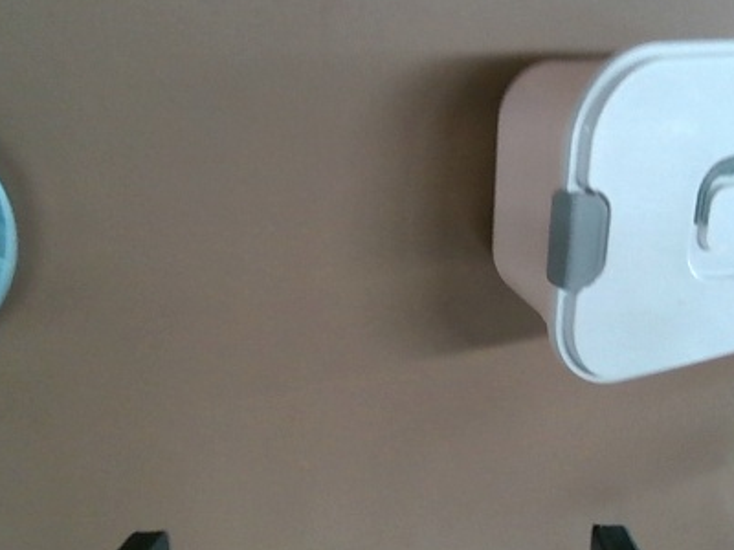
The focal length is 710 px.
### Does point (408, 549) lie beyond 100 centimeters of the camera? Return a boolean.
False

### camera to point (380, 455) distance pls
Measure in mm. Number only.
635

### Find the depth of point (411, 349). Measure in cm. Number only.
60.9

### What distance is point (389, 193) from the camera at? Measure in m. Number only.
0.552

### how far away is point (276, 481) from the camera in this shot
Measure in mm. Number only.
604

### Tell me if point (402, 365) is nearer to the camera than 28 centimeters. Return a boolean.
False

